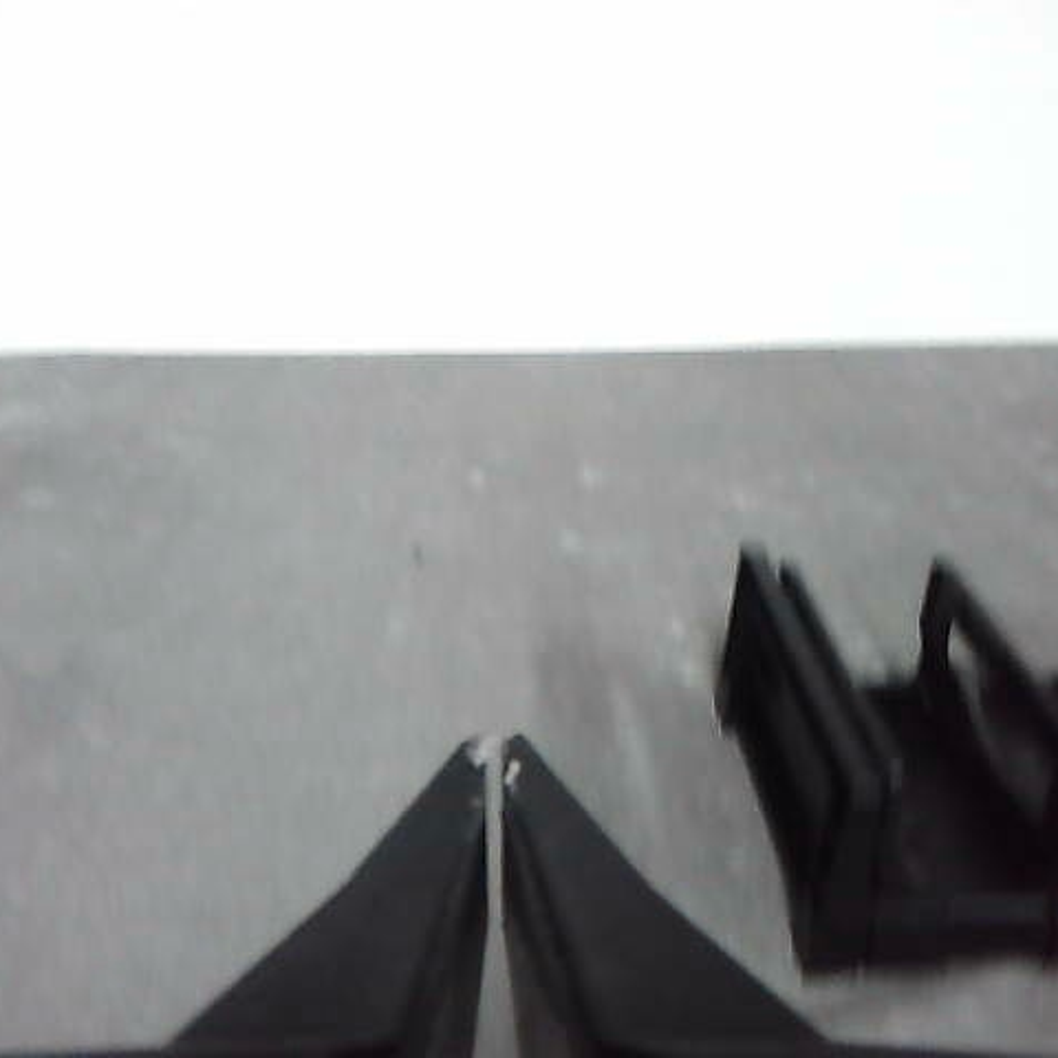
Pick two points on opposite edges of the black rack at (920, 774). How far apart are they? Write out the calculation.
Real span ≈ 12.5 cm
Edge pixels: (949, 567), (949, 962)
Span in pixels = 962 - 567 = 395 px
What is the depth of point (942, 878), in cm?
31.7
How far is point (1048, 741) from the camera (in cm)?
28.1
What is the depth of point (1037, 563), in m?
0.48
